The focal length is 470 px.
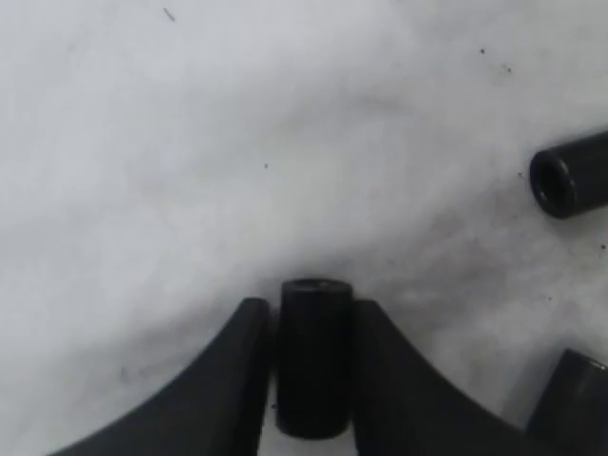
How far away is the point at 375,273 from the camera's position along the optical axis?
11.9cm

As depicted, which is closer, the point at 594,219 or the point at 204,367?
the point at 204,367

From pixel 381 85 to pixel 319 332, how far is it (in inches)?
2.49

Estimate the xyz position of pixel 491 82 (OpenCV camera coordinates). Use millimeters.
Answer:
(47, -32, 120)

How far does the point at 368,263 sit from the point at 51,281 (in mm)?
79

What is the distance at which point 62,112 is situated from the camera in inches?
4.67

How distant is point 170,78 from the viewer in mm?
119

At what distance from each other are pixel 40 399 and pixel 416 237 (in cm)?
10.2

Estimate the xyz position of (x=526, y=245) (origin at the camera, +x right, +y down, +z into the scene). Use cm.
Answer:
(5.6, 1.0, 11.9)

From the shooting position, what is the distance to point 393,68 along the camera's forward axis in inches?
4.72

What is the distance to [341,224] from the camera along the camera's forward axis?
0.119 meters

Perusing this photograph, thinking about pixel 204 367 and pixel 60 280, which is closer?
pixel 204 367

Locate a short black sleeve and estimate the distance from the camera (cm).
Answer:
(313,371), 10.2 cm

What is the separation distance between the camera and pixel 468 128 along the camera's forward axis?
12.0 cm

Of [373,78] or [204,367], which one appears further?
[373,78]

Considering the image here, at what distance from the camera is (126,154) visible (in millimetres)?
119

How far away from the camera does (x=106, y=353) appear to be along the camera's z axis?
11.7cm

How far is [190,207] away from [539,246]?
0.089m
